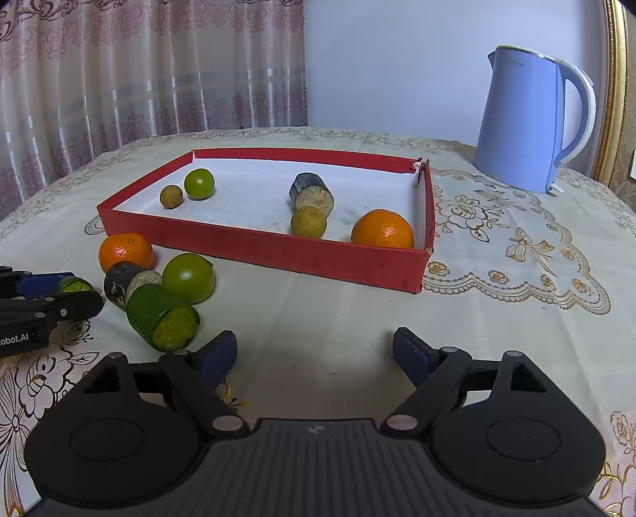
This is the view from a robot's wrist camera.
If the picture were rotated 270 degrees clockwise, would the lavender electric kettle at [520, 146] appear below or above the orange at [381, 227]?
Answer:
above
Would the lavender electric kettle at [520, 146] appear on the left or right if this photo were shown unmirrored?
Answer:
right
Suppose a calibration error shifted a marker from the green round fruit at [189, 275] to the yellow-green fruit at [308, 219]. In which direction is the shift, right or left?
Answer:
right
Could the gripper sweep through the whole right half of the photo and hit the green round fruit at [189, 275]?
Answer:
no
